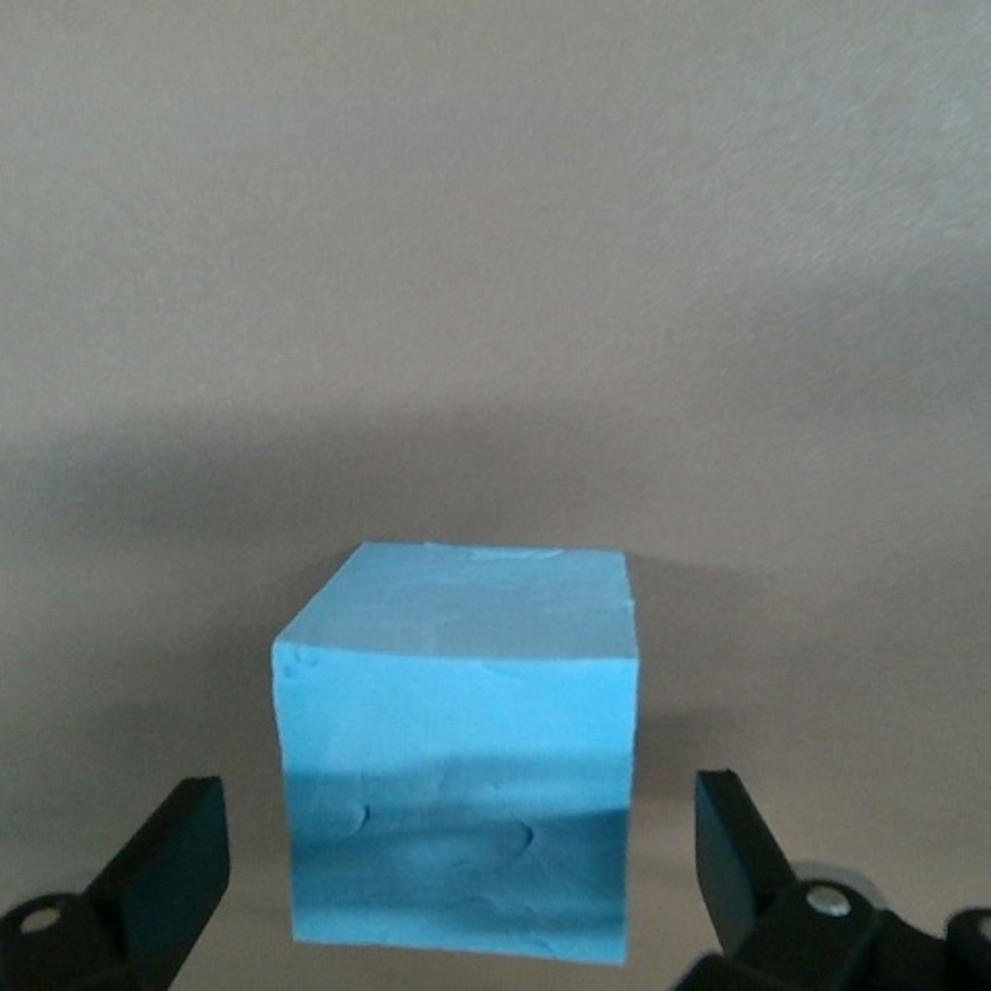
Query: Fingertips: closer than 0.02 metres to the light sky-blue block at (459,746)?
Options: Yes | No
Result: No
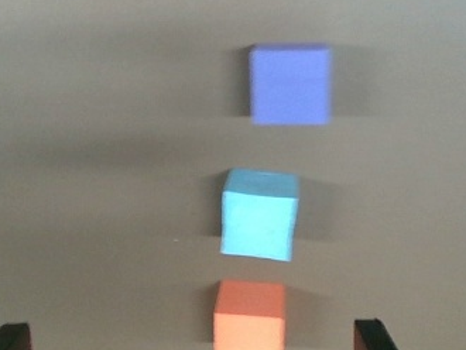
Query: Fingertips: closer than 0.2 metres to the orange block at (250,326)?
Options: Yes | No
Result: No
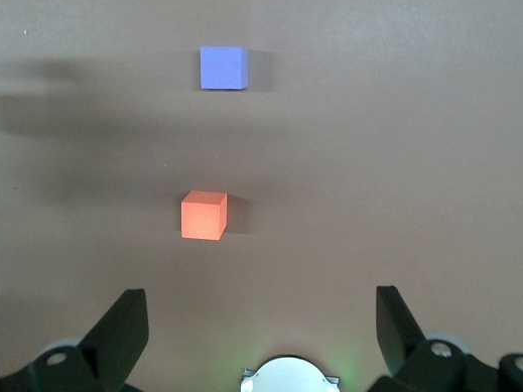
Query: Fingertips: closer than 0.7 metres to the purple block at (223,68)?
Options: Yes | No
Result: Yes
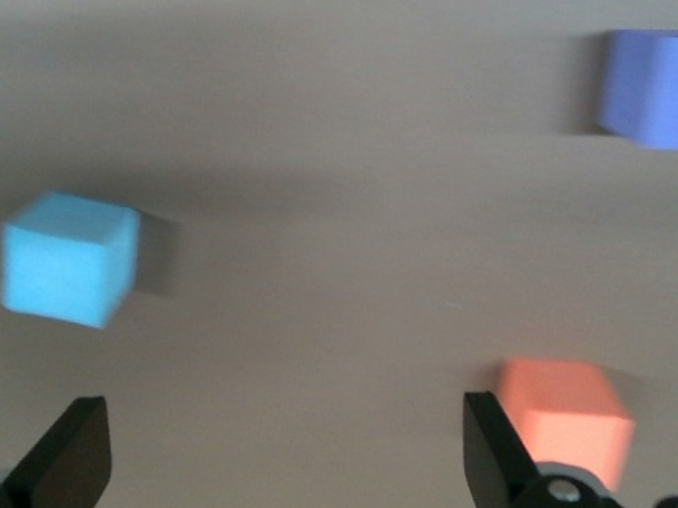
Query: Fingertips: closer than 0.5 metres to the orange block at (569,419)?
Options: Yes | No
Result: Yes
